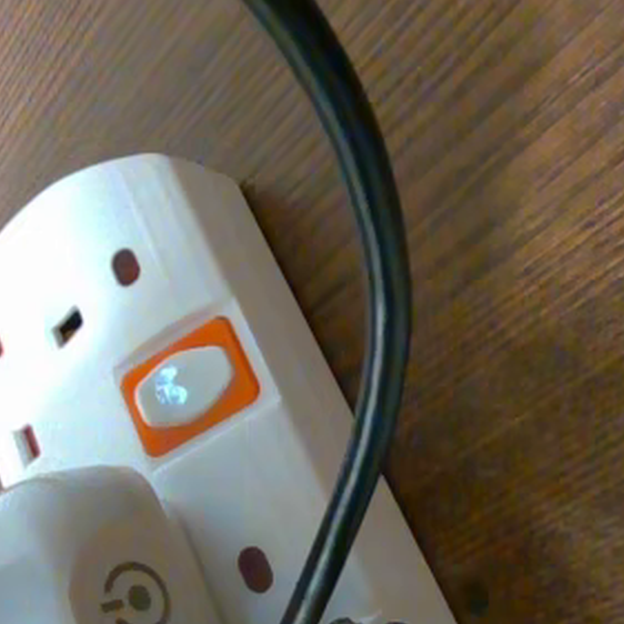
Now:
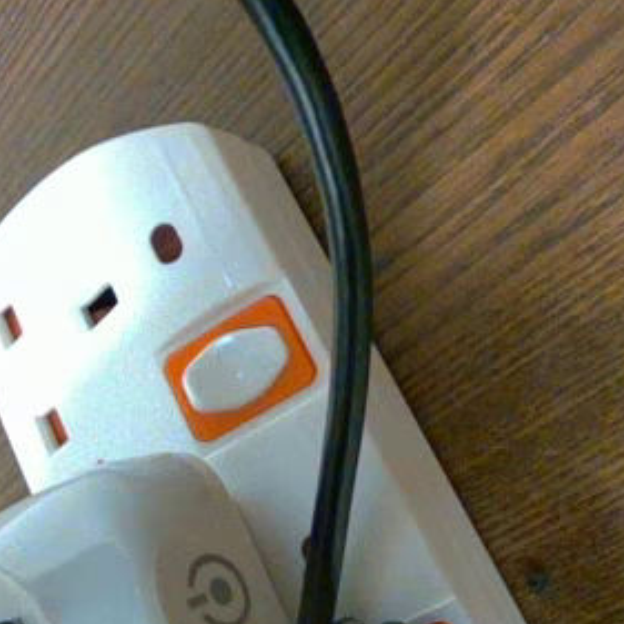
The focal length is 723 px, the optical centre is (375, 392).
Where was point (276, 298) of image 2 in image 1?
[224, 319]
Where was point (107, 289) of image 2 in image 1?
[75, 311]
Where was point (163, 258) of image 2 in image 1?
[122, 282]
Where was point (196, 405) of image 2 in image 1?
[148, 421]
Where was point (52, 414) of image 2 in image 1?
[27, 429]
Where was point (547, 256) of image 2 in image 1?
[487, 279]
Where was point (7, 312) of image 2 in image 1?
out of view
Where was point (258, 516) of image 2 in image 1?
[199, 529]
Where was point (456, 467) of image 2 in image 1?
[403, 486]
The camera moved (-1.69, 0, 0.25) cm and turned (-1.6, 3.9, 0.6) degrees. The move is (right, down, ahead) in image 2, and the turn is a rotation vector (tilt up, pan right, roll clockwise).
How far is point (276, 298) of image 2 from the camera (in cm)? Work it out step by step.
Same point in image 1: (224, 319)
Lens distortion: small
Corrected for the turn = (224, 319) rotated by (1.6, -3.9, -0.6) degrees = (170, 299)
Disparity in x = 170 - 276 = -106 px
Pixels from centre = 170 - 375 = -205 px
Depth = (focal length * move right - pixels from centre * move ahead) / disparity = (723 * (-1.69) - (-205) * 0.25) / (-106) = (-1221.87 - (-51.25)) / (-106) = -1170.62 / (-106) = 11.0 cm
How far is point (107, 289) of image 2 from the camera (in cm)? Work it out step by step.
Same point in image 1: (75, 311)
Lens distortion: small
Corrected for the turn = (75, 311) rotated by (1.6, -3.9, -0.6) degrees = (13, 291)
Disparity in x = 13 - 107 = -94 px
Pixels from centre = 13 - 375 = -362 px
Depth = (focal length * move right - pixels from centre * move ahead) / disparity = (723 * (-1.69) - (-362) * 0.25) / (-94) = (-1221.87 - (-90.5)) / (-94) = -1131.37 / (-94) = 12.0 cm
